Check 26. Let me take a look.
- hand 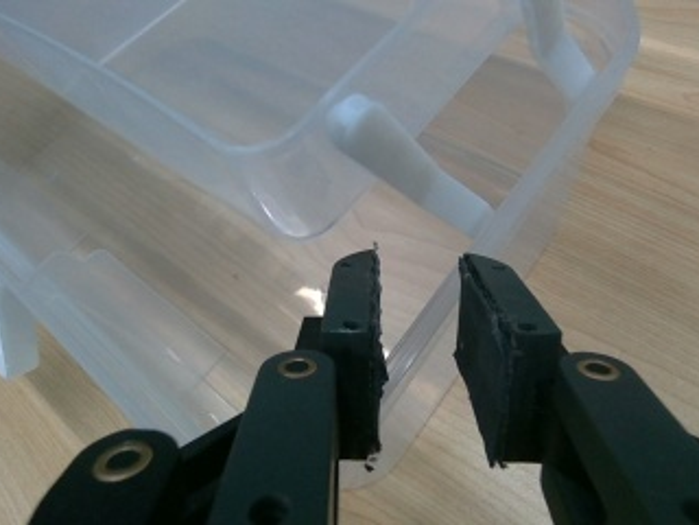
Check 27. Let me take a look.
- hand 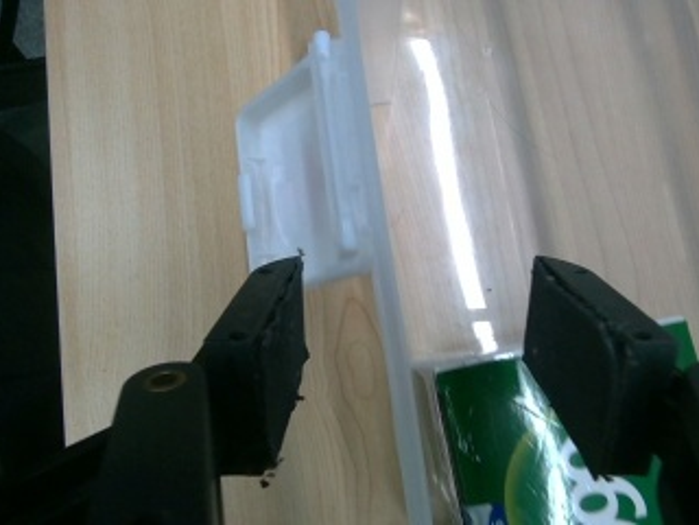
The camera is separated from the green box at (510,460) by five inches.
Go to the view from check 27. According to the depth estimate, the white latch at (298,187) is six inches from the camera.
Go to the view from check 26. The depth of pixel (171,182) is eleven inches.
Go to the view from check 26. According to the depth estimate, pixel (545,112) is ten inches from the camera.
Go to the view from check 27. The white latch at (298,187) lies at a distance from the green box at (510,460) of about four inches.
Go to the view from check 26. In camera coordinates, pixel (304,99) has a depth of twelve inches.
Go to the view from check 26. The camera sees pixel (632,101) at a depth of ten inches.
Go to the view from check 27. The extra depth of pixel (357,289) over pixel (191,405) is six inches.
